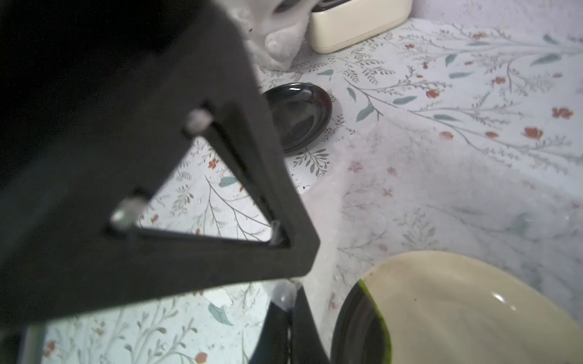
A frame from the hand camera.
What is the distance between the camera and point (x=396, y=183)?
(1) 0.218m
(2) 0.389m
(3) 0.122m
(4) 0.695m

(1)

What is the distance between the camera and point (x=512, y=157)?
(1) 1.174m
(2) 0.361m
(3) 0.201m
(4) 0.651m

(3)

Estimate how far point (x=512, y=157) lies from point (x=396, y=183) in the physical scene.
(1) 0.110m
(2) 0.202m
(3) 0.373m

(1)

How far is point (x=451, y=124) from where the picture was taken?
(1) 0.240m
(2) 0.051m
(3) 0.111m
(4) 0.520m

(1)

Which of the two, point (x=442, y=87) or point (x=470, y=27), is further from the camera?
(1) point (x=470, y=27)
(2) point (x=442, y=87)

(1)

So how far away from us is point (x=231, y=206) in this picture?
(1) 0.056m
(2) 0.121m
(3) 0.026m
(4) 0.261m

(4)

